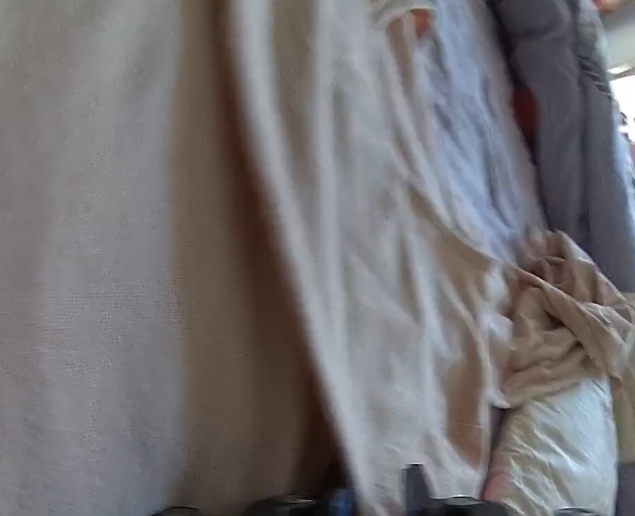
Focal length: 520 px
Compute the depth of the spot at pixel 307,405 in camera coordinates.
Roughly 13.0cm

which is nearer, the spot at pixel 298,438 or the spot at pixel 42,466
The spot at pixel 42,466

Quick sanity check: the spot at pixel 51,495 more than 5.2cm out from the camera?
Yes

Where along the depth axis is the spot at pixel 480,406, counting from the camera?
Roughly 24.3cm

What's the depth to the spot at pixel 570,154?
Roughly 71.4cm

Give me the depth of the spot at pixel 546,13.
Roughly 71.8cm

